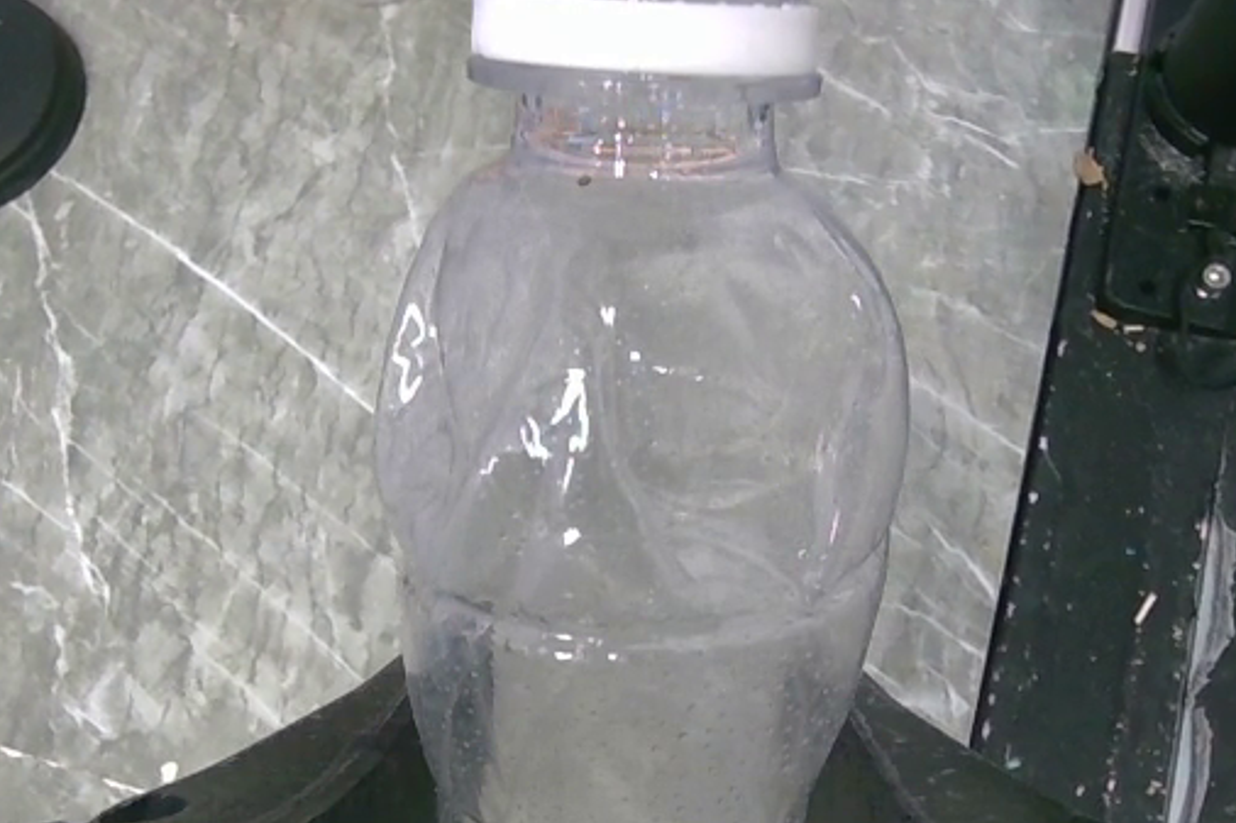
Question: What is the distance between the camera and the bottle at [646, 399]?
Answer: 8.0 centimetres.

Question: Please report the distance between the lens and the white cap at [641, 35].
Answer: 7.6 centimetres.

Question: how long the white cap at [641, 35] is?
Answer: 3.0 centimetres.

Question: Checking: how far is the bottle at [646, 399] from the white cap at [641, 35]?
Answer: 2.9 centimetres.

